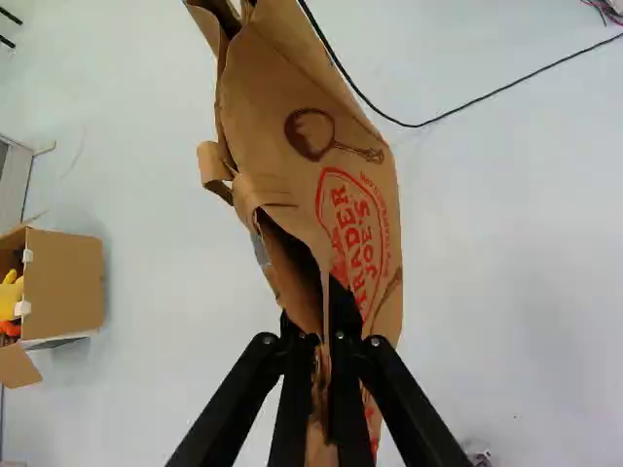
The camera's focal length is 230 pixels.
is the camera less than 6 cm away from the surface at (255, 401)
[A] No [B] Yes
[A] No
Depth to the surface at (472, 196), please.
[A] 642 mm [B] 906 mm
[B] 906 mm
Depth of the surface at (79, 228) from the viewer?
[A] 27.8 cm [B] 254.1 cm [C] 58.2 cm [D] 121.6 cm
[D] 121.6 cm
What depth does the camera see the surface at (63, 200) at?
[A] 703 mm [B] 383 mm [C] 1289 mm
[C] 1289 mm
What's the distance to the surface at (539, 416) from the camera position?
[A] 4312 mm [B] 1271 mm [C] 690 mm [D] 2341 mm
[C] 690 mm
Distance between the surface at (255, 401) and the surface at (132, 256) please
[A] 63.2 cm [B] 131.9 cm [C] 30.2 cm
[B] 131.9 cm
